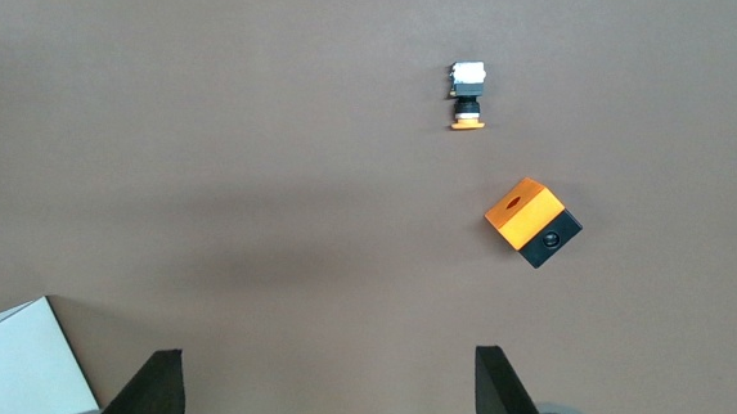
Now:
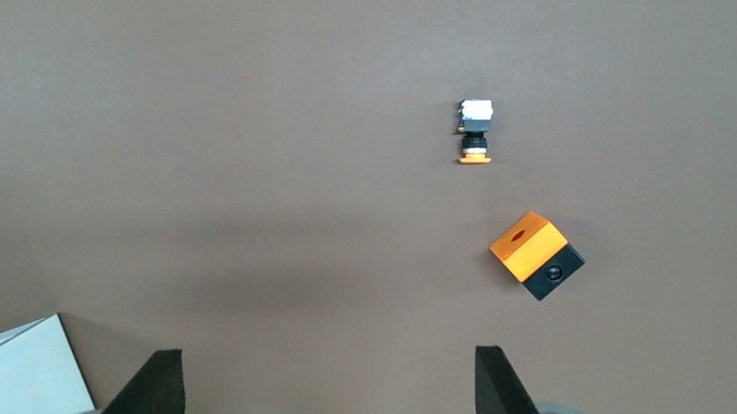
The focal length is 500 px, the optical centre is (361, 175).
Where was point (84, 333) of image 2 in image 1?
[74, 315]
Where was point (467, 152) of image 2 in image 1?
[460, 117]
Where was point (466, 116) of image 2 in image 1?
[457, 80]
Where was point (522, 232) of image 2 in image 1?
[518, 198]
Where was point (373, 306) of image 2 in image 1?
[367, 278]
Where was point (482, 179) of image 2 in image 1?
[476, 145]
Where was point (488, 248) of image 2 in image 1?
[483, 216]
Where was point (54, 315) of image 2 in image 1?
[42, 297]
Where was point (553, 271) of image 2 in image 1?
[550, 238]
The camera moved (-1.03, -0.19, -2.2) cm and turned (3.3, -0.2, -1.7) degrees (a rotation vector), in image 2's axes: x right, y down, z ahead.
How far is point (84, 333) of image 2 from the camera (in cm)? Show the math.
Match in image 1: (74, 315)
Lens distortion: small
With the camera's turn undone = (74, 315) rotated by (-3.3, 0.2, 1.7) degrees = (67, 338)
Parallax in x = 67 − 84 = -17 px
Pixels from centre = 67 − 361 = -294 px
Depth = (focal length × move right − pixels from centre × move ahead) / parallax = (500 × (-1.03) − (-294) × (-2.2)) / (-17) = (-515 − 646.8) / (-17) = -1161.8 / (-17) = 68.3 cm
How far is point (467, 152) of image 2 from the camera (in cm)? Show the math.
Match in image 1: (460, 117)
Lens distortion: small
With the camera's turn undone = (460, 117) rotated by (-3.3, 0.2, 1.7) degrees = (463, 149)
Parallax in x = 463 − 467 = -4 px, too small to triangulate
Estimated depth ≈ 61.5 cm
